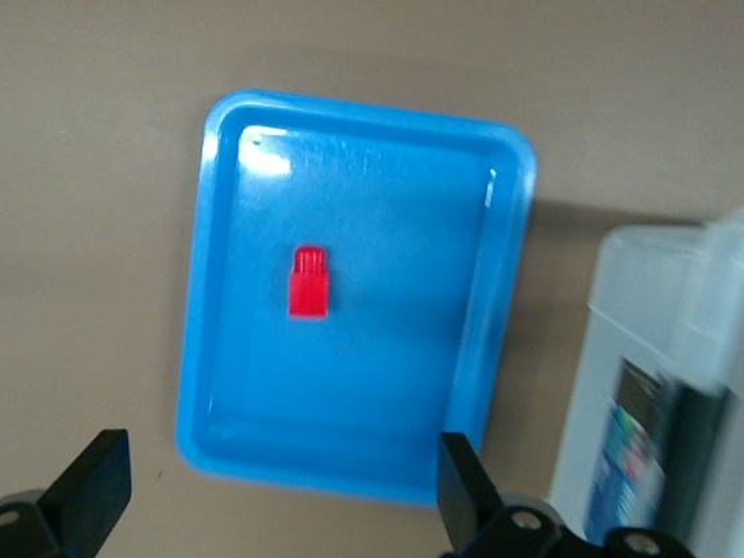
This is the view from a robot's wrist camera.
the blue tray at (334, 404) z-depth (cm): 48
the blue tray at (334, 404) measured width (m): 0.27
